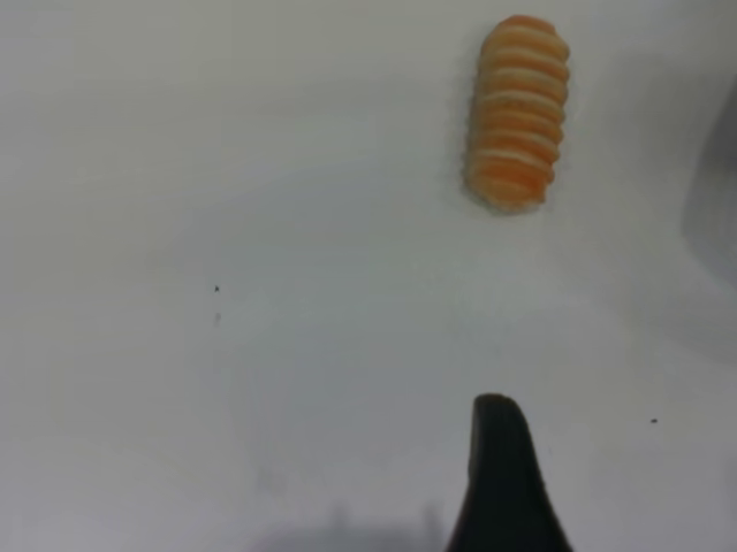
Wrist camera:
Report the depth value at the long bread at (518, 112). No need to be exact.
475 mm

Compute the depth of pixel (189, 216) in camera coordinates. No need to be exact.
496 mm

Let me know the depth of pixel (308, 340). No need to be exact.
467 mm

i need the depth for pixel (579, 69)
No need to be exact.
532 mm

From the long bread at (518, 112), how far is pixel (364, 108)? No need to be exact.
115 mm

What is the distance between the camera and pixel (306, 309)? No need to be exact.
474 mm

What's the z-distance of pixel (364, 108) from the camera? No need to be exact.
522 mm

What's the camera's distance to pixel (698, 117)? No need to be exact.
518 mm

